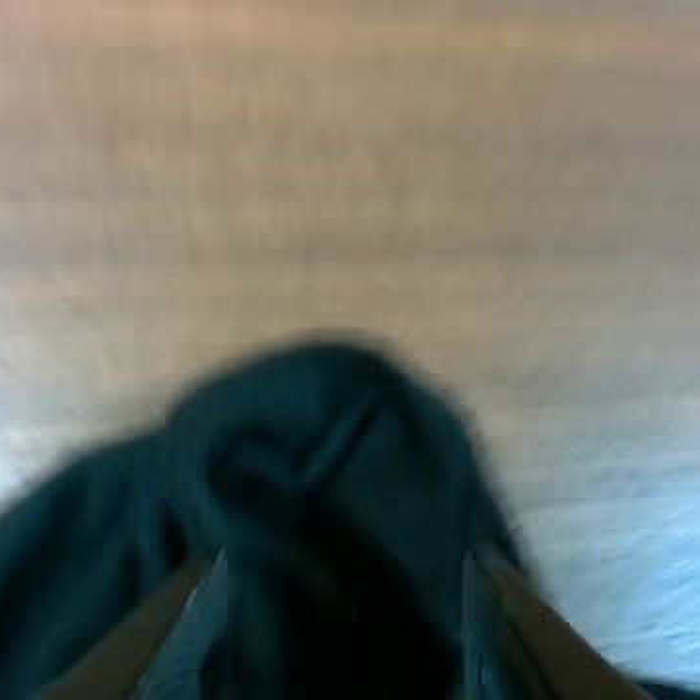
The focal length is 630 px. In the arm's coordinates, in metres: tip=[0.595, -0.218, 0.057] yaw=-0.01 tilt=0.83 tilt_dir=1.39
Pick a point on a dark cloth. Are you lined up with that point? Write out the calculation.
Dark cloth: at (302, 475)
Spot straight below the gripper: (306, 579)
Offset right in the picture ≈ -0.002 m
Offset up in the picture ≈ 0.023 m
Picture right, in the arm's axes = (cos(yaw), sin(yaw)) = (cos(-0.01), sin(-0.01)) = (1.000, -0.010)
Picture up, in the arm's axes = (-sin(yaw), cos(yaw)) = (0.010, 1.000)
Move = offset right × picture right + offset up × picture up = -0.002 × (1.000, -0.010) + 0.023 × (0.010, 1.000) = (-0.002, 0.023) m
New position = tip + move = (0.595, -0.218) + (-0.002, 0.023) = (0.593, -0.195) m
Distance to move = √((-0.002)² + 0.023²) = 0.023 m
Lined up (within 0.02 m)? 0.023 ≥ 0.02, so no
